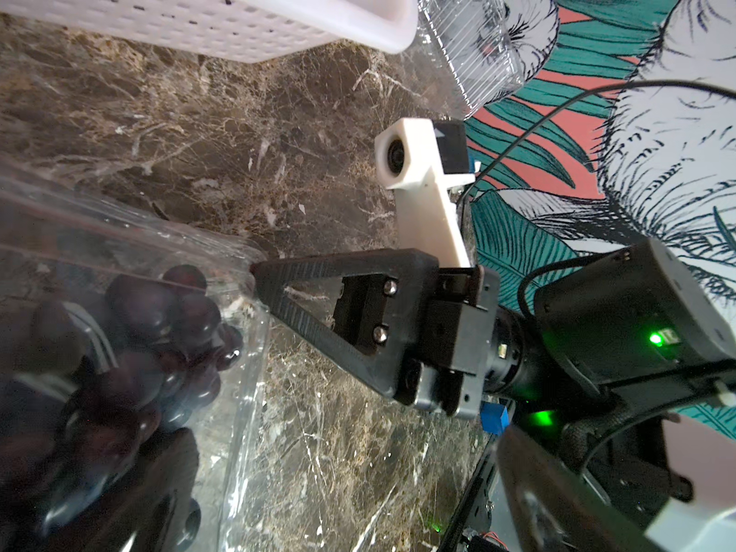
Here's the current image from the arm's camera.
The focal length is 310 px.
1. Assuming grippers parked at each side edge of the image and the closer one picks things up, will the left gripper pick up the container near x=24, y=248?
yes
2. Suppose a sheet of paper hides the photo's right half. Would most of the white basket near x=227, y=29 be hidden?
no
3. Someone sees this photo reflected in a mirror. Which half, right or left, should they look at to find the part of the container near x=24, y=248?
right
